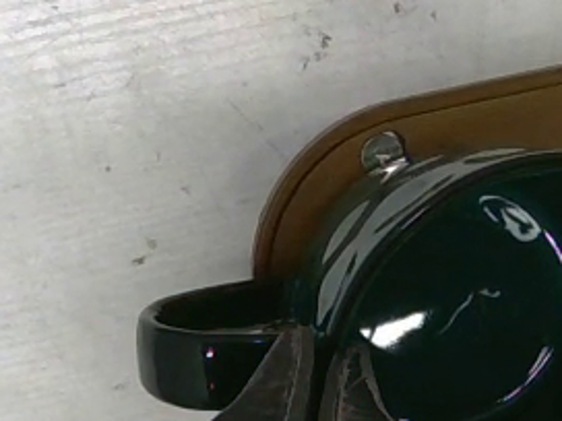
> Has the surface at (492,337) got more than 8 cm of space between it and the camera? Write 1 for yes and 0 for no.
1
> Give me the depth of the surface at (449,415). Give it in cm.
19.4 cm
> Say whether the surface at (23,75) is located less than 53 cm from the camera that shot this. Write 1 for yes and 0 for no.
1
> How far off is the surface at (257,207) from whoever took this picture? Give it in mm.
246 mm
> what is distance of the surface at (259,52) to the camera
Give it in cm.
23.9 cm
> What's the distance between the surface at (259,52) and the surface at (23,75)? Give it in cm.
6.6 cm
